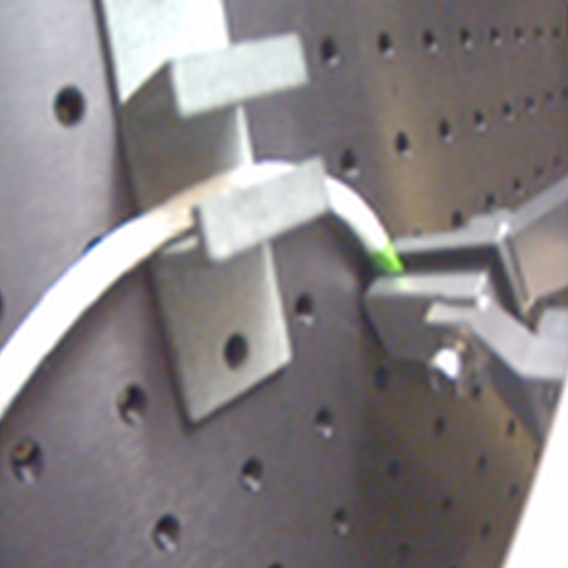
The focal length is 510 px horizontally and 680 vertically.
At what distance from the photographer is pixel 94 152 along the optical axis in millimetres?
99

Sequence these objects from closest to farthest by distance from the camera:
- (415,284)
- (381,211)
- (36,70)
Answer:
(36,70) → (415,284) → (381,211)

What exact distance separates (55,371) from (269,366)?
0.049 metres

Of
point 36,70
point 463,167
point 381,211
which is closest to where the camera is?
point 36,70

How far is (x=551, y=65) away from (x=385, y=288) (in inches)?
6.76

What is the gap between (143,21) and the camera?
3.96 inches

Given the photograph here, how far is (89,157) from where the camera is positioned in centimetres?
9.8

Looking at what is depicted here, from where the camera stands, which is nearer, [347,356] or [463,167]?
[347,356]

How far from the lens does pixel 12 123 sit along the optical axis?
0.088m

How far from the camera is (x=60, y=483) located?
94 millimetres

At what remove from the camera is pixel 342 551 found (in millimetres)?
142

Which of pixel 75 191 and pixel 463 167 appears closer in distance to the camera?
pixel 75 191

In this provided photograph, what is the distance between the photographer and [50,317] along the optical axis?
8.7cm

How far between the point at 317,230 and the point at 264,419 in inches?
1.56

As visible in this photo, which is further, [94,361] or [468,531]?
[468,531]

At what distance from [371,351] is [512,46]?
13.3cm

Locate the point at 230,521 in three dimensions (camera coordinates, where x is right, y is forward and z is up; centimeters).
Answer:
(-1.3, 11.9, -4.4)

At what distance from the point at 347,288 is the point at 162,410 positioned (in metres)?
0.058

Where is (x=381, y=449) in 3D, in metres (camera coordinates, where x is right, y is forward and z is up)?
(0.030, 0.151, -0.038)

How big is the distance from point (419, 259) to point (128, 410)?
0.265ft

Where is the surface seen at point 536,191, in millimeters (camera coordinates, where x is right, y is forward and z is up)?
(116, 214, 32)

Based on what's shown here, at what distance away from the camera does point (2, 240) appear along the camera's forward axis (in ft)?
0.287

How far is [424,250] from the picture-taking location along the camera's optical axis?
13.0 cm
